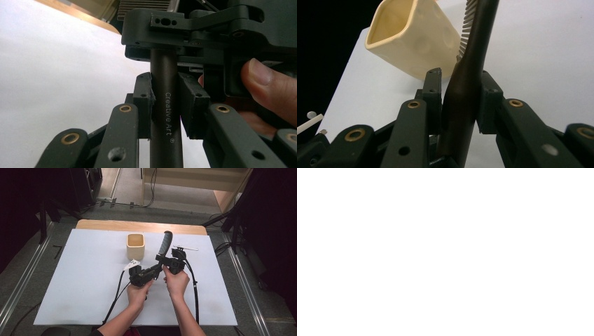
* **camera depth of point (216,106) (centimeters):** 7.2
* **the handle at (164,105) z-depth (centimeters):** 8.9
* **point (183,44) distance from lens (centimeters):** 8.5
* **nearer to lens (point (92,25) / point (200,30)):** point (200,30)
